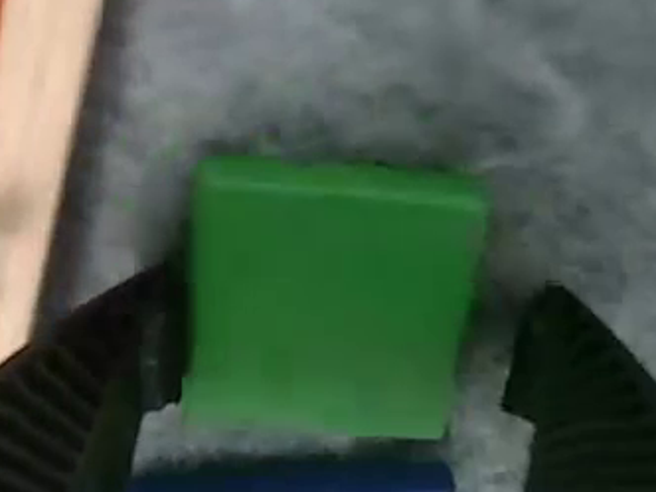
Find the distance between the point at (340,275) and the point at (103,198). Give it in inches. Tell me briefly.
About 1.3 inches.
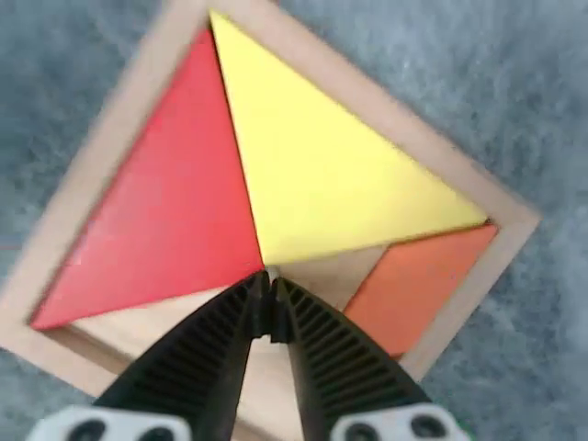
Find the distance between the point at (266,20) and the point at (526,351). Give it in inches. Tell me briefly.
About 5.5 inches.
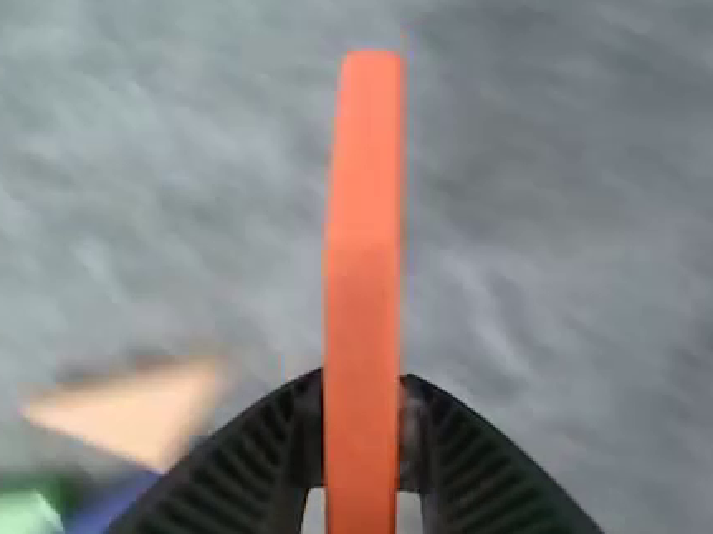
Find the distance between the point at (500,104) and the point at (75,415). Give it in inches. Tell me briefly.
About 4.8 inches.
